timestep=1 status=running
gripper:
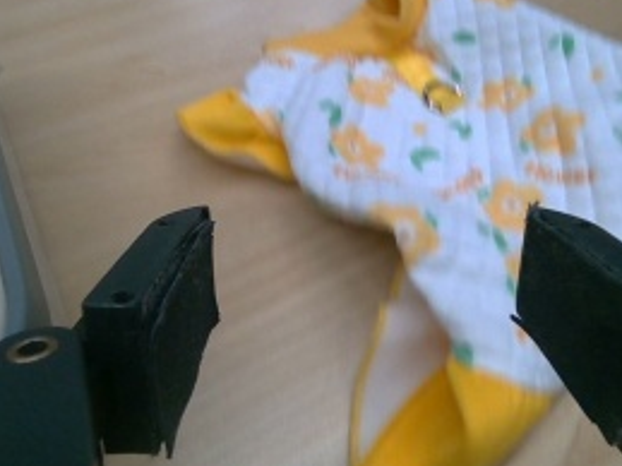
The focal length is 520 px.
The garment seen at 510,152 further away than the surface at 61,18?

Nope

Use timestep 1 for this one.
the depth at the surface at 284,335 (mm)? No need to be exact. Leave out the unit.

211

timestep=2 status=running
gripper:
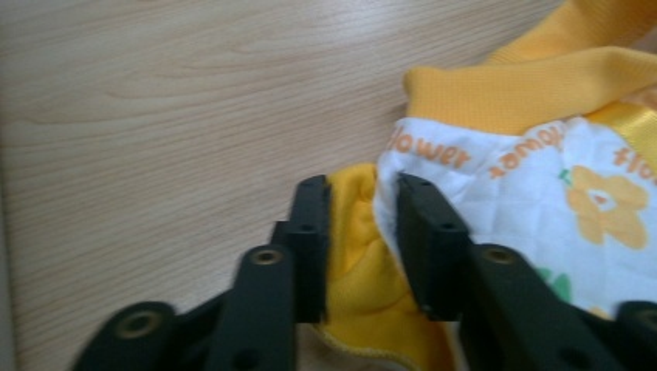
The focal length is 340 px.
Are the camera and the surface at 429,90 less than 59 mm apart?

Nope

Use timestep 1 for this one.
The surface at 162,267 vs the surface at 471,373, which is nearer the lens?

surface at 162,267

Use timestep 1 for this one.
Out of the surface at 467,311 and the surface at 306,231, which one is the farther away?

surface at 306,231

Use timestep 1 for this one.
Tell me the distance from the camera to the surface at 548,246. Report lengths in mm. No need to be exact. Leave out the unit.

89

